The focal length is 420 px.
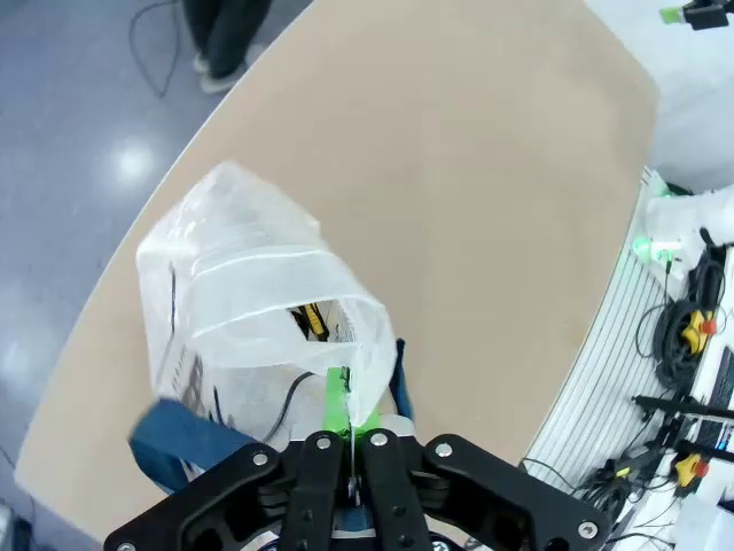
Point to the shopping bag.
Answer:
[246,310]

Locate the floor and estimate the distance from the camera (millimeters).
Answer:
(80, 230), 1136 millimeters

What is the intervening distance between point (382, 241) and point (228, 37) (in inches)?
35.43

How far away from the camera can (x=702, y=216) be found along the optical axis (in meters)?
0.657

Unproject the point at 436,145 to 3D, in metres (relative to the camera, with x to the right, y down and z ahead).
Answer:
(0.088, -0.172, 0.504)

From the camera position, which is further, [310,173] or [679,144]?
[679,144]

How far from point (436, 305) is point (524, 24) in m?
0.477

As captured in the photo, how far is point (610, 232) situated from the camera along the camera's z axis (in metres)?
0.595

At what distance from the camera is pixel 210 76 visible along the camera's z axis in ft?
3.902

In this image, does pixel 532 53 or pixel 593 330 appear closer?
pixel 532 53

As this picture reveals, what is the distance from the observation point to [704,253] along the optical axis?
86.2 cm

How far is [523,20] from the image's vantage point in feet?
1.799

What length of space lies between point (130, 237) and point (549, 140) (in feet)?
1.898

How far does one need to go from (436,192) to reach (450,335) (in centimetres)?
18.0

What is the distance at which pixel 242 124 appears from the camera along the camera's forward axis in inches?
17.16

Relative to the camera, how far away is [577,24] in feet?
1.925

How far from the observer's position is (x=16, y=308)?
3.509ft

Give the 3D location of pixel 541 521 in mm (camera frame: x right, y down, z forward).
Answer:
(37, 51, 73)
